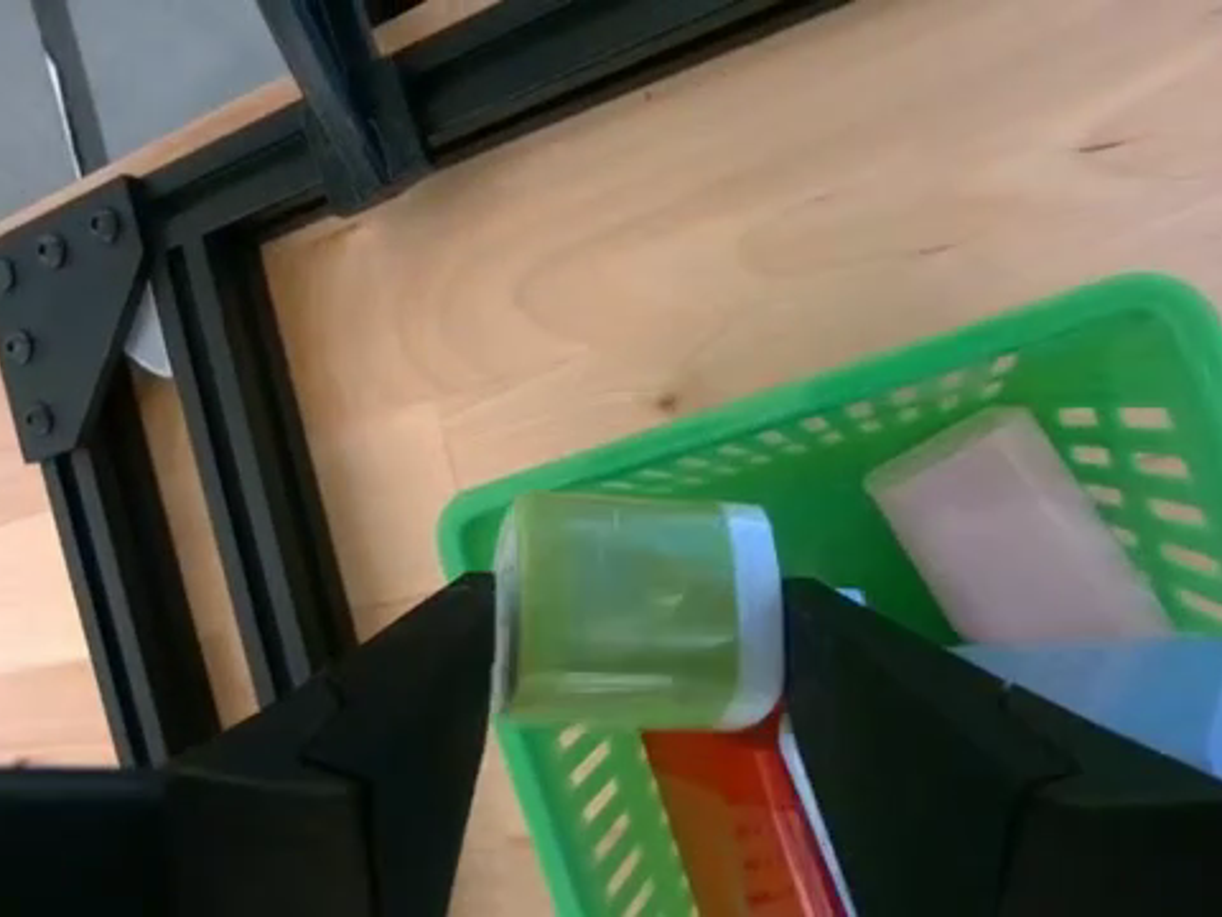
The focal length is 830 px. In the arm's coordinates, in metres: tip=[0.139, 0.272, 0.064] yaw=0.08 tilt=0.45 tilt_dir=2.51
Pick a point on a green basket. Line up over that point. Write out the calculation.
Green basket: at (1106, 357)
Going straight down, the gripper lands at: (633, 610)
Error right in the picture ≈ 0.059 m
Error up in the picture ≈ 0.033 m
Picture right, in the arm's axes = (cos(yaw), sin(yaw)) = (cos(0.08), sin(0.08)) = (0.997, 0.080)
Picture up, in the arm's axes = (-sin(yaw), cos(yaw)) = (-0.080, 0.997)
Move = error right * picture right + error up * picture up = 0.059 * (0.997, 0.080) + 0.033 * (-0.080, 0.997) = (0.056, 0.038) m
Target = tip + move = (0.139, 0.272) + (0.056, 0.038) = (0.195, 0.310) m
Length of the move = sqrt(0.056^2 + 0.038^2) = 0.068 m
Lined up to begin with (within 0.02 m)? 0.068 >= 0.02, so no
